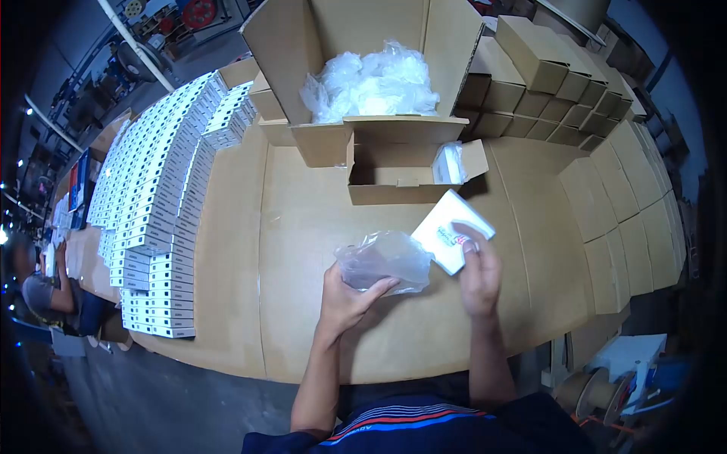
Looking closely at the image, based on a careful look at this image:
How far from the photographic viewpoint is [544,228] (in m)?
0.430

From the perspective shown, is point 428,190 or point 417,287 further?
point 428,190

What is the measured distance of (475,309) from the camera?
26.4 cm

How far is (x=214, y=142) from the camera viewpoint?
1.822 feet

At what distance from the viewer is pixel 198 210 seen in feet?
1.716

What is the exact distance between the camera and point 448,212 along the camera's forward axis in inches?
11.57

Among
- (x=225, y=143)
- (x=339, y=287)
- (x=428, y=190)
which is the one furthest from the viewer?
(x=225, y=143)

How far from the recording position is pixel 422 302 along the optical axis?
0.425 m

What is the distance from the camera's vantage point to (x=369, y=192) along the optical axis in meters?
0.441

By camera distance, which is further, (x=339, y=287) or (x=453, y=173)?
(x=453, y=173)

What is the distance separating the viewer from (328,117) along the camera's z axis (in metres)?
0.446

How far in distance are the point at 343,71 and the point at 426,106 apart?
20.6 centimetres

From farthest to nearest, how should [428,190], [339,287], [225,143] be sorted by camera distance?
1. [225,143]
2. [428,190]
3. [339,287]

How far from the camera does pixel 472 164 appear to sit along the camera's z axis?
1.258ft

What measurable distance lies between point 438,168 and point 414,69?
11.19 inches

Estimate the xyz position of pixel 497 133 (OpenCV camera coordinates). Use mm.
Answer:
(385, -258, 521)

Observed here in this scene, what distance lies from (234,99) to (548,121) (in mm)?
893

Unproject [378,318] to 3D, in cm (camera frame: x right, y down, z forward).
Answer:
(4.0, 17.5, 42.3)

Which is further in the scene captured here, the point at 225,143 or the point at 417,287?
the point at 225,143

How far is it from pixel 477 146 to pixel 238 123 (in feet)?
2.000

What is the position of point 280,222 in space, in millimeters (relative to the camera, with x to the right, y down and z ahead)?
(-178, -11, 520)

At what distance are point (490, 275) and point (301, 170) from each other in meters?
0.478

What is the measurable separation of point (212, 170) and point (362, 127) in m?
0.472
